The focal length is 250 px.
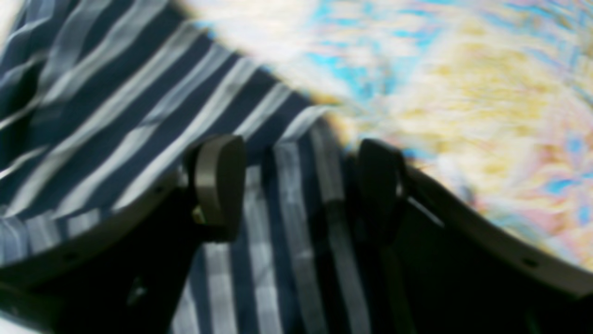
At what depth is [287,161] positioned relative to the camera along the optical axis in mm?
166

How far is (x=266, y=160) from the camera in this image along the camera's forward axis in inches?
6.52

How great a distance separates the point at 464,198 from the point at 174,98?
0.664 ft

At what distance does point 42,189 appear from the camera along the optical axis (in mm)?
160

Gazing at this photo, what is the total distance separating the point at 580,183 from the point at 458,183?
0.086m

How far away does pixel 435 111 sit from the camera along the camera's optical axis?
6.71 inches

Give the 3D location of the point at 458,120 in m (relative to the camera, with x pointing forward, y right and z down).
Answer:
(0.170, 0.109, -0.031)

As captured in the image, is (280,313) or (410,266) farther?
(280,313)

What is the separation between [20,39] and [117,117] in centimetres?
8.6

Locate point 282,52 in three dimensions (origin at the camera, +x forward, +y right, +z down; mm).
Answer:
(171, -10, -77)

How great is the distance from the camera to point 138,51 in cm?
16.8

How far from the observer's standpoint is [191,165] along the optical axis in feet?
0.275

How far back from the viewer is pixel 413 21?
17.4 centimetres

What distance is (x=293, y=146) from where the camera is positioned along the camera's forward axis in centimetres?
16.7

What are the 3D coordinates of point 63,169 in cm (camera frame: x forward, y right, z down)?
(16.1, -15.0, 0.1)

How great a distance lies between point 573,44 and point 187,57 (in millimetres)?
269

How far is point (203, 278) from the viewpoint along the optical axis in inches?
6.22

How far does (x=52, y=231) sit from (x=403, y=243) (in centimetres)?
20.4

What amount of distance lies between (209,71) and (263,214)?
0.101 meters

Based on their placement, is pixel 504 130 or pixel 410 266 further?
pixel 504 130
